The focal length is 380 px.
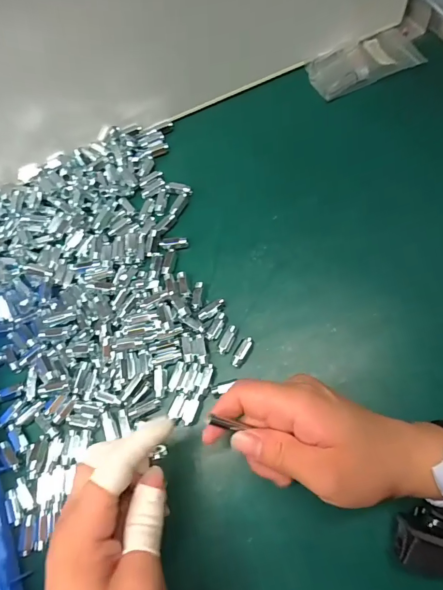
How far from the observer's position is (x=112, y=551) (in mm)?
212

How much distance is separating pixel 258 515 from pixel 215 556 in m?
0.045

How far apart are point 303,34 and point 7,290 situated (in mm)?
453

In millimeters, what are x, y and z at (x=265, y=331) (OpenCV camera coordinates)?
(41, 34, 348)

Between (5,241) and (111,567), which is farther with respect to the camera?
(5,241)

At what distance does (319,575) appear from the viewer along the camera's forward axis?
274 mm

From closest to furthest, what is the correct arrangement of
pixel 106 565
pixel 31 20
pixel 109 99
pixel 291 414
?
pixel 106 565 < pixel 291 414 < pixel 31 20 < pixel 109 99

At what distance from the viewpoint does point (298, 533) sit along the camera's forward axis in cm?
28.5

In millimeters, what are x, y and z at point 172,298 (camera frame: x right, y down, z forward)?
(-45, 3, 348)

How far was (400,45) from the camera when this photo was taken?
1.448 feet

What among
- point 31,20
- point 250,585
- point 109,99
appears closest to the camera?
point 250,585

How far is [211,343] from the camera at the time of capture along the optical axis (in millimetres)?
347

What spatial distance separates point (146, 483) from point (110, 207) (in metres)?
0.279

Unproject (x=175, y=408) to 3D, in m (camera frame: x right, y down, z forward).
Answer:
(-0.040, 0.097, 0.324)

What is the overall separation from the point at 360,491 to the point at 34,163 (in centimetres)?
43.7

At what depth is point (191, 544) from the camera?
296 millimetres

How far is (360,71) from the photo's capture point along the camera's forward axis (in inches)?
17.04

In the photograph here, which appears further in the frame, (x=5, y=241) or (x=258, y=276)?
(x=5, y=241)

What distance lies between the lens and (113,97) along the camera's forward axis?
41.5 centimetres

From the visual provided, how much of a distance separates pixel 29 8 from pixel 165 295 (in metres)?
0.290

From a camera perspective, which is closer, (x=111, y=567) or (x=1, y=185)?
(x=111, y=567)

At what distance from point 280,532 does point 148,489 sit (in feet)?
0.388

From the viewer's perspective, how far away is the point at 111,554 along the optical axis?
0.210m
